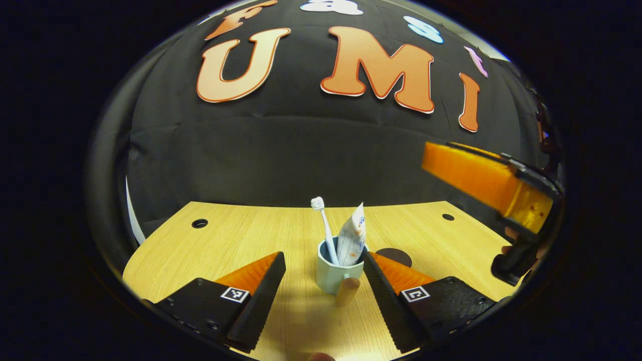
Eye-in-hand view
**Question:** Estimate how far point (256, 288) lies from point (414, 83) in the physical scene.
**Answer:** roughly 61.8 cm

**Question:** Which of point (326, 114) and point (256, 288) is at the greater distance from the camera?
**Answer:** point (326, 114)

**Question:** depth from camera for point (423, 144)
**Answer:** roughly 47.3 cm

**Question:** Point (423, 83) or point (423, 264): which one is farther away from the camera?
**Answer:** point (423, 83)

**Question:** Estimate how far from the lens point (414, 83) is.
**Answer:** roughly 34.7 cm

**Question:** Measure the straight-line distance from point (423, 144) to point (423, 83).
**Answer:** roughly 25.4 cm

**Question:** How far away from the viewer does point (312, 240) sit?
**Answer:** roughly 37.4 cm

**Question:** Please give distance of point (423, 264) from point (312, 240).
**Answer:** roughly 28.1 cm

